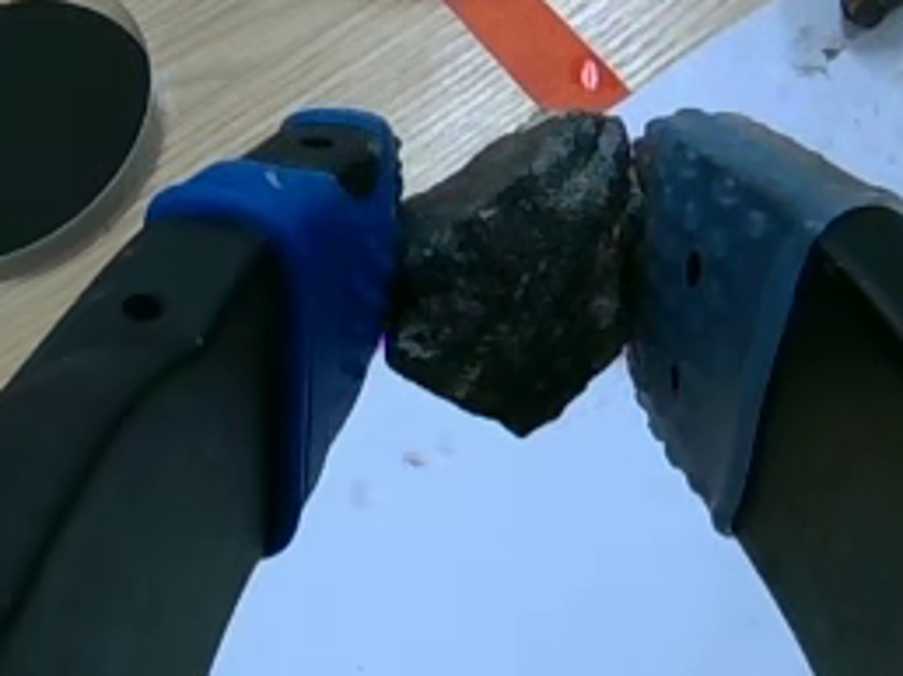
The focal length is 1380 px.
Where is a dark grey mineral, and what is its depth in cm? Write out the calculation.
Location: (512, 309)
Endpoints: (405, 257), (625, 281)
Apparent size = sqrt((625 - 405)**2 + (281 - 257)**2) = 221 px
Real size ~ 2.2 cm
Distance = focal length * real size / apparent size = 1380 * 2.2 / 221 = 13.7 cm
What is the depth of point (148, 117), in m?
0.342
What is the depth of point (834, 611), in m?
0.110
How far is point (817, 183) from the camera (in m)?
0.118
